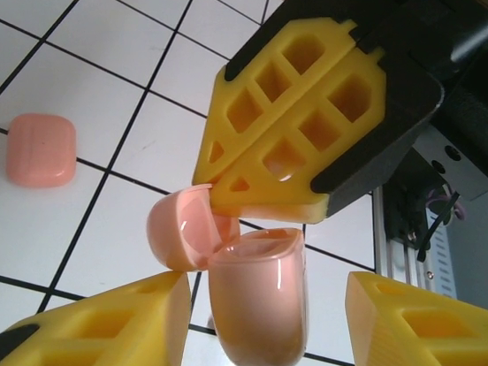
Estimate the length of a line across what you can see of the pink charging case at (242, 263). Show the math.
Real span ≈ 4.7 cm
Opposite edges: (188, 188), (304, 349)
Span in the image = √((304 − 188)² + (349 − 188)²) = 198 px
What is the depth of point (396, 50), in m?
0.09
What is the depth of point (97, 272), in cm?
25.6
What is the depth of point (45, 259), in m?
0.24
